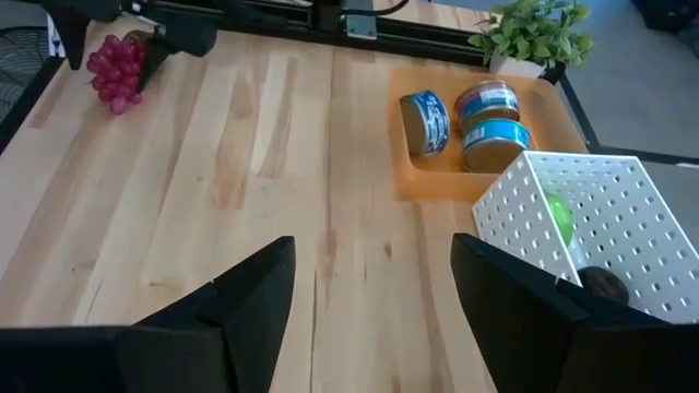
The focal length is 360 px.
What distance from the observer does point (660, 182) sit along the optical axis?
71.15 inches

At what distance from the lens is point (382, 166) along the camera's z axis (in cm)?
47.9

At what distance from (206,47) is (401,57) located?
352 millimetres

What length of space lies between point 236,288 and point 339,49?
0.59 metres

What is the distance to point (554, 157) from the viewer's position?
14.69 inches

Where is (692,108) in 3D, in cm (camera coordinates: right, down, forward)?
(216.6, -53.3, 221.1)

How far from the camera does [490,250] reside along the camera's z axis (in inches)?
3.62

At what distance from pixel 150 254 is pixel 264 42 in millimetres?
382

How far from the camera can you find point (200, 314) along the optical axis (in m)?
0.06

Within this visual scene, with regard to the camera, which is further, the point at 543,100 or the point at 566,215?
the point at 543,100

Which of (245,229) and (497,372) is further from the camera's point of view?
(245,229)

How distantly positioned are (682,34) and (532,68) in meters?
3.26

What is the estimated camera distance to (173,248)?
37.4cm

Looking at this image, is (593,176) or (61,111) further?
(61,111)

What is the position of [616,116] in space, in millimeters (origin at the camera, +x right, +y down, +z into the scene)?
(1567, -451, 2051)

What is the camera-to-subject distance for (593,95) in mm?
2131

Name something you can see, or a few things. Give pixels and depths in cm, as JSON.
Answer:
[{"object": "grapes", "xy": [115, 68], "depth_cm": 43.8}]

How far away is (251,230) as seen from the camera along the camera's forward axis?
399 millimetres
